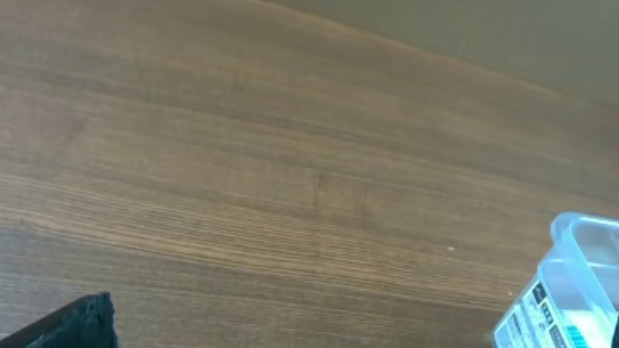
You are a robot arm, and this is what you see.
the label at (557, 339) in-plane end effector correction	right by 9.6 cm and down by 13.6 cm
